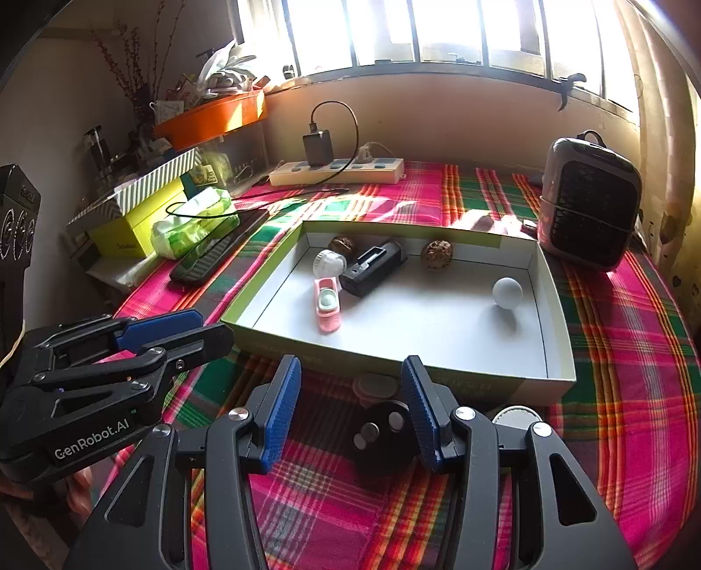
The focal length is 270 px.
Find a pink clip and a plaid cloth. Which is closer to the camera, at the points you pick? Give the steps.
Pink clip: pixel (327, 303), depth: about 20.0 cm
Plaid cloth: pixel (317, 513), depth: about 11.3 cm
Depths: 11.3 < 20.0
Closer to the camera: plaid cloth
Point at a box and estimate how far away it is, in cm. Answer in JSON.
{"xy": [495, 355], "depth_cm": 16.9}
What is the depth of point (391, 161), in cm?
43.1
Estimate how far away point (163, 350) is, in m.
0.096
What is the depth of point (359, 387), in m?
0.149
